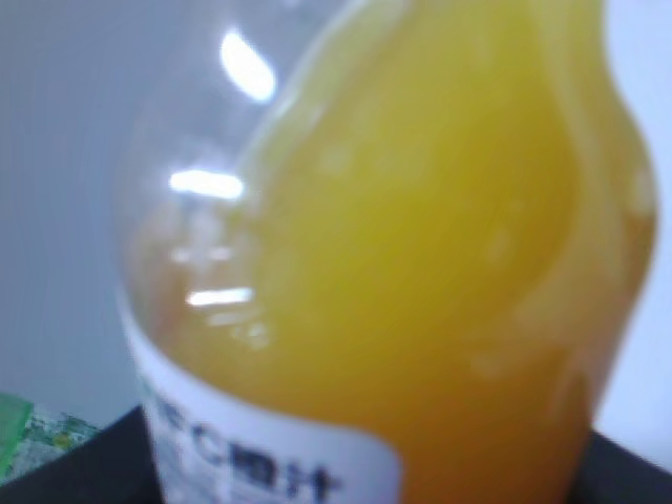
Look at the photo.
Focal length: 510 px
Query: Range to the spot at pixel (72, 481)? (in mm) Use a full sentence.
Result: Seen from the camera, the spot at pixel (72, 481) lies at a depth of 64 mm.
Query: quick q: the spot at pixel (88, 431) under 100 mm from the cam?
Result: No
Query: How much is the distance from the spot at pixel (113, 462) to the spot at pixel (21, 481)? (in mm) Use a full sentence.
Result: The Euclidean distance from the spot at pixel (113, 462) to the spot at pixel (21, 481) measures 11 mm.
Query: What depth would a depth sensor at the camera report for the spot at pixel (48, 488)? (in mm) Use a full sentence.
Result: From where the picture was taken, the spot at pixel (48, 488) is about 62 mm away.
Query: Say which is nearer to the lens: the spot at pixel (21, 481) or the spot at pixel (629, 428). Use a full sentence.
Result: Of the spot at pixel (21, 481) and the spot at pixel (629, 428), the camera is closer to the spot at pixel (21, 481).
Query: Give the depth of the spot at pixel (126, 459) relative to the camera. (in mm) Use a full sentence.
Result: The spot at pixel (126, 459) sits 70 mm from the camera.
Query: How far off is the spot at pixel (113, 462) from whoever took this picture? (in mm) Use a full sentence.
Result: The distance between the lens and the spot at pixel (113, 462) is 69 mm.
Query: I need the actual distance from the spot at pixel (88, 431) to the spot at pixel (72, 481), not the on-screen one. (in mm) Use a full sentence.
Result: As the crow flies, the spot at pixel (88, 431) to the spot at pixel (72, 481) is 192 mm.
